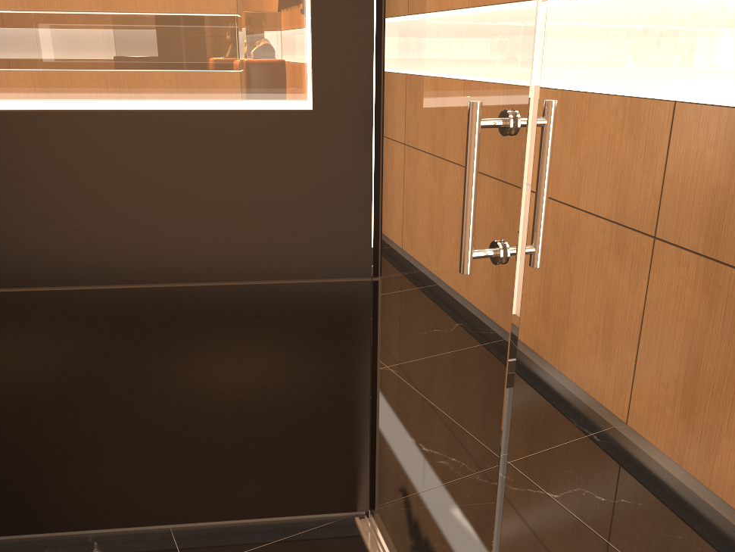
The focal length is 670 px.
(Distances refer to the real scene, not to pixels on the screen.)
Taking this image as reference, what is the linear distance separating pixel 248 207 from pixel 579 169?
5.58 feet

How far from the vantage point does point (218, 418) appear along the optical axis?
2212mm

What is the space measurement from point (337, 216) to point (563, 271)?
159 centimetres

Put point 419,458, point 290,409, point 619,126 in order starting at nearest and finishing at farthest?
1. point 419,458
2. point 290,409
3. point 619,126

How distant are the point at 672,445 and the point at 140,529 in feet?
6.65

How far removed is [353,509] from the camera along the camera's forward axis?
7.83 feet

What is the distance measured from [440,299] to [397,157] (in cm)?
43

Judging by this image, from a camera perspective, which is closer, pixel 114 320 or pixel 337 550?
pixel 114 320

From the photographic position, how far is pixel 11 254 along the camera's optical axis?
6.45 ft

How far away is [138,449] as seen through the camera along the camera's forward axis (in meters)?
2.22

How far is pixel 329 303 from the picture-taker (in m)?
2.13

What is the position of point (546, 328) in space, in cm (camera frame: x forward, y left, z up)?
(343, -92, -27)

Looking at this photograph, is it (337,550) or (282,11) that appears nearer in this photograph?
(282,11)

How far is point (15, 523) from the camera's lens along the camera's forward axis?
7.39 ft

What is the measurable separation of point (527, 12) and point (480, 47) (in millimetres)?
178

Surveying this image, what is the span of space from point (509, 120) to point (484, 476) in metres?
0.75

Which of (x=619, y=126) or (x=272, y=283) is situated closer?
(x=272, y=283)

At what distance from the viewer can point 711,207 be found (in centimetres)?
233

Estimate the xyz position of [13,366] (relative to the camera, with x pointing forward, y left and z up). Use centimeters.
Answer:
(208, 109, -28)

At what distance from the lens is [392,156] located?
71.7 inches

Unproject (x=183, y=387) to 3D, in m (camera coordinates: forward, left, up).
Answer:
(2.16, 0.59, -0.36)

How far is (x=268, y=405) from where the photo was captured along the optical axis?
2218 millimetres

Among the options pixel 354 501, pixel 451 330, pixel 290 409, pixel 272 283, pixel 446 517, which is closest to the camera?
pixel 451 330
